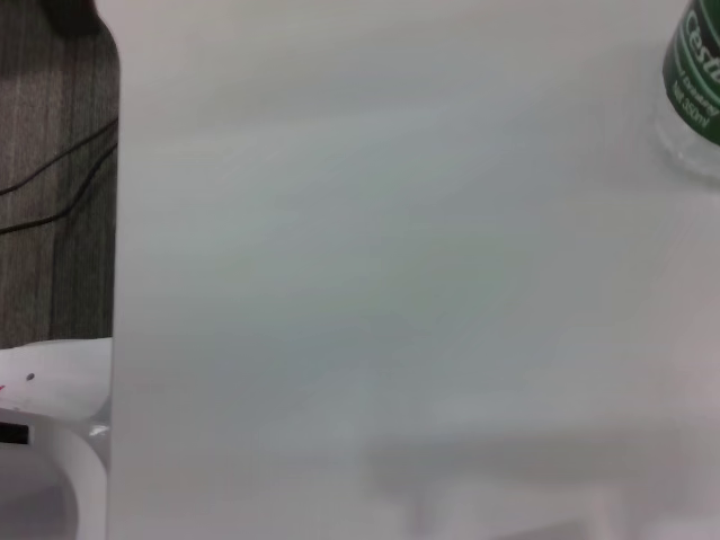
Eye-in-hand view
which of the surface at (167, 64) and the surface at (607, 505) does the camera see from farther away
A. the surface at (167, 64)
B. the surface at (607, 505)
A
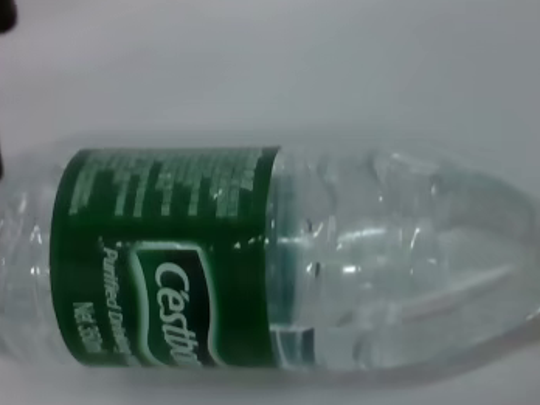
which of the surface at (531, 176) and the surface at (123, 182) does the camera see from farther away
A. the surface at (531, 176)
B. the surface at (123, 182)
A
